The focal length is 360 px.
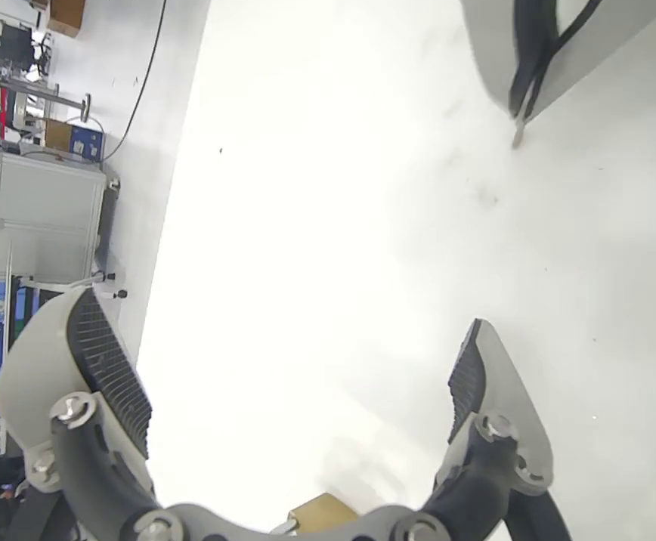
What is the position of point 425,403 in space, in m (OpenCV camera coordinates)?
(0.050, 0.068, 0.183)

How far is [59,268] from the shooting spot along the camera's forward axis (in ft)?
8.484

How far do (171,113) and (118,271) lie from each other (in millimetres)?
1246

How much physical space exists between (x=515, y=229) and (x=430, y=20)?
0.121m

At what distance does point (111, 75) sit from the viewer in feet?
10.133

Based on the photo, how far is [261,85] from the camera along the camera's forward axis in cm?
29.3

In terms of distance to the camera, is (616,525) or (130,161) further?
(130,161)

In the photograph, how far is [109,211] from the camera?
2.880 m

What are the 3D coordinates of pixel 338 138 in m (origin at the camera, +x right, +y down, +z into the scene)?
(0.007, -0.082, 0.235)

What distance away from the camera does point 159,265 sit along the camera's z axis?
40.3 centimetres

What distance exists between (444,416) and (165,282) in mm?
326

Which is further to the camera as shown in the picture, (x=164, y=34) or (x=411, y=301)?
(x=164, y=34)

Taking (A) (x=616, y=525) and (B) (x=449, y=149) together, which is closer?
(A) (x=616, y=525)

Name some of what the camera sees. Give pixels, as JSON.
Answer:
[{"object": "key", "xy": [519, 129]}]

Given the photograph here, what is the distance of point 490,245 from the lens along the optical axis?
170mm

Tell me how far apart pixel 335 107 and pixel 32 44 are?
7388mm

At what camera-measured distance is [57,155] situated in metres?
2.725

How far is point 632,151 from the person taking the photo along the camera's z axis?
139mm
